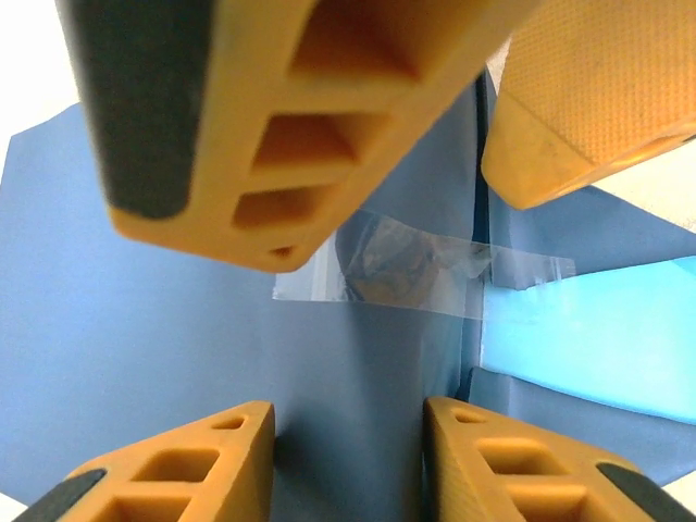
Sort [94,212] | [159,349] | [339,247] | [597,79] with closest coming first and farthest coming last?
[597,79], [339,247], [159,349], [94,212]

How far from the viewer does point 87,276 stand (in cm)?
14.6

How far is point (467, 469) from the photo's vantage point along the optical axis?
61mm

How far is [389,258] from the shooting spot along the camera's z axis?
3.94 inches

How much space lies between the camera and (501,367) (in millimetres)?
131

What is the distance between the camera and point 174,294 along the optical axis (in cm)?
12.7

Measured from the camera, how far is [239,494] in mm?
62

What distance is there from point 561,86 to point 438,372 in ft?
0.220

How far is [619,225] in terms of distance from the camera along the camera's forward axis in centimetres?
12.9

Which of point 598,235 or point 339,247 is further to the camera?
point 598,235

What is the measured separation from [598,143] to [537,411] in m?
0.084

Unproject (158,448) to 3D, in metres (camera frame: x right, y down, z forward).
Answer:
(-0.031, 0.031, 0.069)

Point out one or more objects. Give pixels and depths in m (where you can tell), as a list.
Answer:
- clear tape strip (419, 272)
- flat paper panel (162, 317): 0.127 m

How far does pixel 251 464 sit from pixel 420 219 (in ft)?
0.227

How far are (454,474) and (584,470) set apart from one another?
1.8cm

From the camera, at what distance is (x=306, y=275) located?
0.101m

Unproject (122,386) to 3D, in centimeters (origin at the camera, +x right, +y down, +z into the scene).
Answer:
(-6.6, 3.9, 12.6)

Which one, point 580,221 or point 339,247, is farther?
point 580,221
